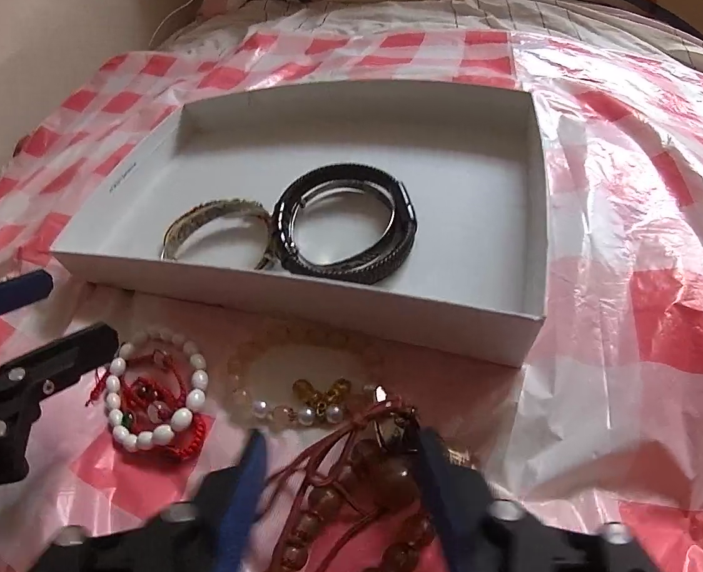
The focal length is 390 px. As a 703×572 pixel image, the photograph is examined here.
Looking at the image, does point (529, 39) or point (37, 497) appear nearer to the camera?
point (37, 497)

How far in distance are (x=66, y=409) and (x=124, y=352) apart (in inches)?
1.74

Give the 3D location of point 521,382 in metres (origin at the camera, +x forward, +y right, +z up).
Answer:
(0.134, 0.066, -0.035)

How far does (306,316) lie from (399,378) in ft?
0.15

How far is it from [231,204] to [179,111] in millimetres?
161

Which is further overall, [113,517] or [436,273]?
[436,273]

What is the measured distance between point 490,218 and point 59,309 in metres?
0.29

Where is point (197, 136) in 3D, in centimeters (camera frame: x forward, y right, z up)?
(31.8, -13.9, 14.3)

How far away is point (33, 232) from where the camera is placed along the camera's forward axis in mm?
264

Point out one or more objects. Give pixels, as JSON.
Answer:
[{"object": "amber bead bracelet", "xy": [341, 558]}]

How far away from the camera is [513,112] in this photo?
22.5 cm

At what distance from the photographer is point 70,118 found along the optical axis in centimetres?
49.7

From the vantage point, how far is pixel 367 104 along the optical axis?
261 millimetres

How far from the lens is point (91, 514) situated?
0.11 m

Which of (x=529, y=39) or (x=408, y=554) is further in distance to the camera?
(x=529, y=39)

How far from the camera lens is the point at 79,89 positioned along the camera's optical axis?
52.4 centimetres

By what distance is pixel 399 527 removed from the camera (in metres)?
0.11

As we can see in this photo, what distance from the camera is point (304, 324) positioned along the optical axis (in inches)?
6.49
